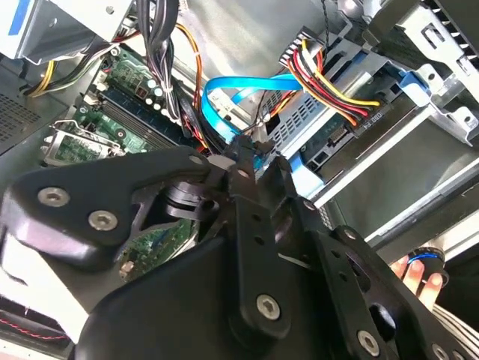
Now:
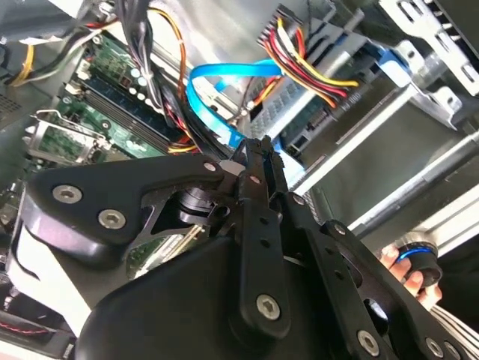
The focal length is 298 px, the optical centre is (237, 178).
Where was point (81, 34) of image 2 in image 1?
[100, 46]
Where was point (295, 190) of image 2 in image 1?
[314, 203]
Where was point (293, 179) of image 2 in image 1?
[311, 193]
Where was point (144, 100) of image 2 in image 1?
[159, 110]
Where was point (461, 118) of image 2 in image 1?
[476, 134]
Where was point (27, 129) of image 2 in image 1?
[45, 139]
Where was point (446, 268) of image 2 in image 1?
[451, 273]
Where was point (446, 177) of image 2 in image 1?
[462, 192]
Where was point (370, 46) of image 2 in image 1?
[391, 66]
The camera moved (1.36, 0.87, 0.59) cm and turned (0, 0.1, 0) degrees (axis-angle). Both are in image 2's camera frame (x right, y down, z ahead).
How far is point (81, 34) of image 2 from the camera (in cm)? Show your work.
Match in image 1: (100, 46)
Lens distortion: small
Without the rotation = (100, 46) rotated by (0, -0.1, 0) degrees = (99, 46)
Disparity in x = 99 - 81 = 18 px
Pixels from centre = 99 - 237 = -138 px
Depth = (focal length · move right - pixels from centre · move ahead) / disparity = (298 · 1.36 - (-138) · 0.59) / 18 = (405.28 - (-81.42)) / 18 = 486.7 / 18 = 27.0 cm
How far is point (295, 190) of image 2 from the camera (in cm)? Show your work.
Match in image 1: (314, 203)
Lens distortion: small
Without the rotation = (314, 203) rotated by (0, -0.1, 0) degrees = (313, 203)
Disparity in x = 313 - 295 = 18 px
Pixels from centre = 313 - 237 = 76 px
Depth = (focal length · move right - pixels from centre · move ahead) / disparity = (298 · 1.36 - 76 · 0.59) / 18 = (405.28 - 44.84) / 18 = 360.44 / 18 = 20.0 cm
